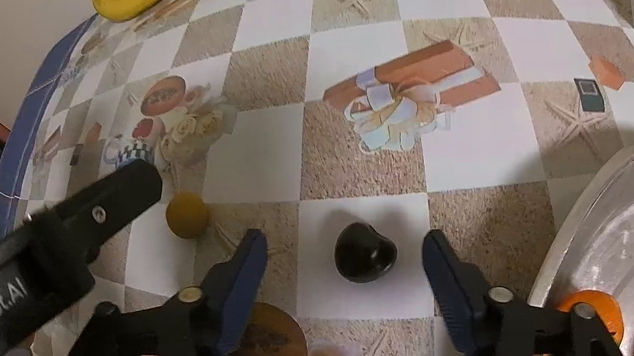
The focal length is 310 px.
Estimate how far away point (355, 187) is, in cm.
16.0
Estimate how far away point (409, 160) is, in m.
0.159
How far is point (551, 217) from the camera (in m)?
0.129
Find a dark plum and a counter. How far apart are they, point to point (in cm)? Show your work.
Dark plum: pixel (365, 252), depth ≈ 12.6 cm
Counter: pixel (363, 37), depth ≈ 20.1 cm
Difference in the image plane ≈ 12.4 cm
Depth difference = 20.1 - 12.6 = 7.5 cm
Total distance = sqrt(difference in the image plane^2 + depth difference^2) = sqrt(12.4^2 + 7.5^2) = 14.5 cm
